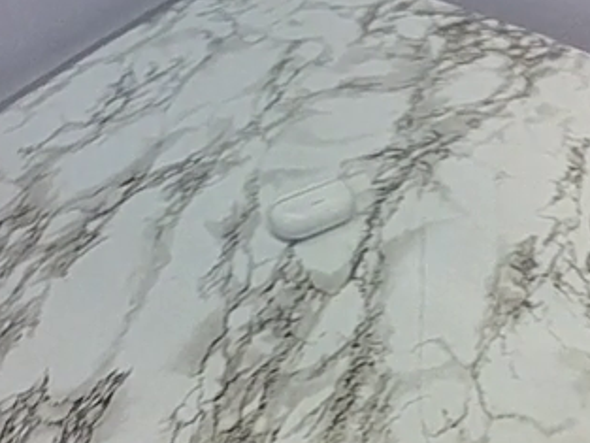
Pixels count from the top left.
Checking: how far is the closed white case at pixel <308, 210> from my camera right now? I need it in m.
0.462
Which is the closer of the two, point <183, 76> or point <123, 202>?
point <123, 202>
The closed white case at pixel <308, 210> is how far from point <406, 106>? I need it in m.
0.174
